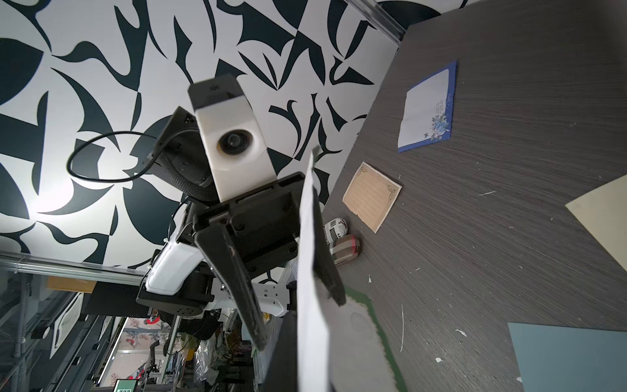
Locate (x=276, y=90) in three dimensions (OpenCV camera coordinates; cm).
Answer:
(-7.6, -30.3, 66.4)

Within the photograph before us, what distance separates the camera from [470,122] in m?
0.41

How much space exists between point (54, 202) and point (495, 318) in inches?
39.60

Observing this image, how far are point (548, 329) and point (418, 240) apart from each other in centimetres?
20.2

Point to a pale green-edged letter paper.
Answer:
(360, 326)

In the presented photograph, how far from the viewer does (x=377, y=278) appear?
51.7cm

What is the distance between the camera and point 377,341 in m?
0.09

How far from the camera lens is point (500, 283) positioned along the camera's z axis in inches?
12.57

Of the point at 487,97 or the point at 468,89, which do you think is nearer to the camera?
the point at 487,97

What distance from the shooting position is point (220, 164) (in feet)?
0.44

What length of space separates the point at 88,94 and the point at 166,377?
28.99 inches

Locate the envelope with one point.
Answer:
(313, 327)

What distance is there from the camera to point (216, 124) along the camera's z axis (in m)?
0.12

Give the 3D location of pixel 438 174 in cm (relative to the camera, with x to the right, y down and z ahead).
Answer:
(27.8, -4.4, 44.6)

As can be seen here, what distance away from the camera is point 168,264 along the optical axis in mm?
364

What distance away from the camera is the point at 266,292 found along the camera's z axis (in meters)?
0.55

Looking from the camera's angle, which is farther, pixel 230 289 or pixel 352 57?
pixel 352 57

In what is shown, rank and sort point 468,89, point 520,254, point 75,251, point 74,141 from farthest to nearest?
point 75,251
point 74,141
point 468,89
point 520,254

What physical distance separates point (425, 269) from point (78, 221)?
909 millimetres
